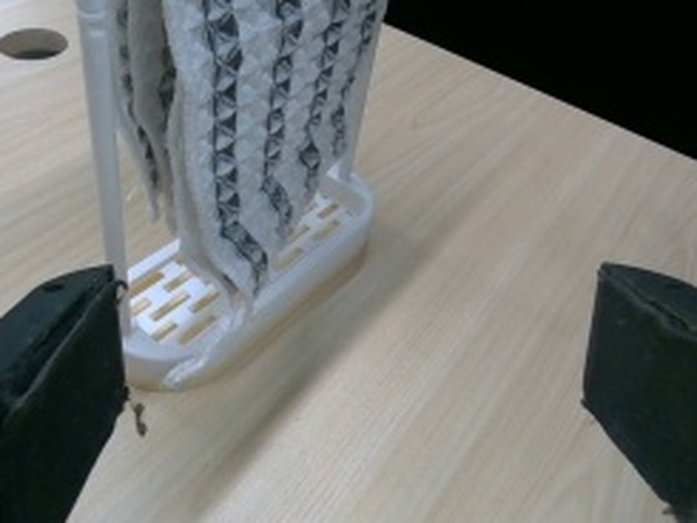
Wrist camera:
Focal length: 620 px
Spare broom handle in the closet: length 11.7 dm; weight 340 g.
Question: Estimate depth: the towel rack seen at (271, 319). Roughly is fine.
Answer: 0.29 m

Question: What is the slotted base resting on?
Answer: It is resting on the wood-grain tabletop.

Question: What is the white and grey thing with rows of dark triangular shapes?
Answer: It is a patterned cloth, probably a towel.

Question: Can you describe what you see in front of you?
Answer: I see a pale wood-grain tabletop with a white stand on it, and a patterned cloth hangs from the stand. Two dark gripper fingers show at the left and right edges. There is a round hole in the table at the upper left, and the area beyond the table's edge is black.

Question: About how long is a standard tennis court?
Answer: A standard tennis court is about 23.8 metres long.

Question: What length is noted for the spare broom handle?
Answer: The spare broom handle is noted as 11.7 dm long.

